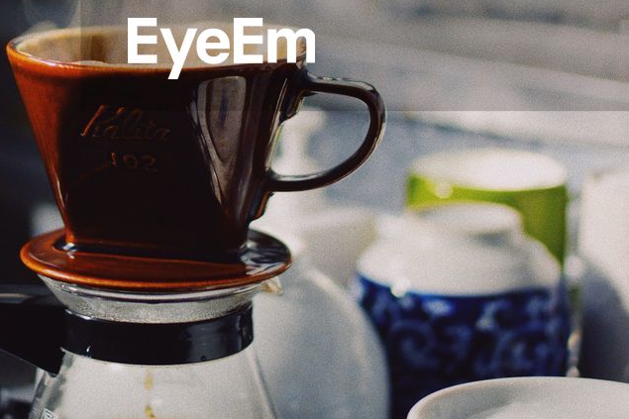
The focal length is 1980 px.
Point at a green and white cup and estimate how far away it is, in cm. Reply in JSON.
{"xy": [497, 186], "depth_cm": 93.7}
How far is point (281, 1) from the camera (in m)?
1.58
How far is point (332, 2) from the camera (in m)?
1.54
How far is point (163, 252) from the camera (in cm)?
68.9
